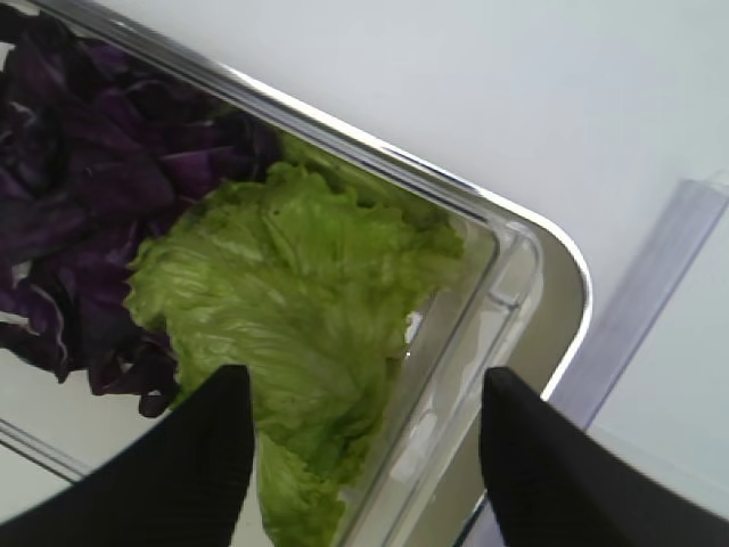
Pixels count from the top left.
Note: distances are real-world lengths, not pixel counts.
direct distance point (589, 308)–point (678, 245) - 36 mm.
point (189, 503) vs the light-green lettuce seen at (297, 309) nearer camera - Point (189, 503).
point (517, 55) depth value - 186 mm.
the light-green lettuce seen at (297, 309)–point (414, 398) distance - 64 mm.
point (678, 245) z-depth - 190 mm.
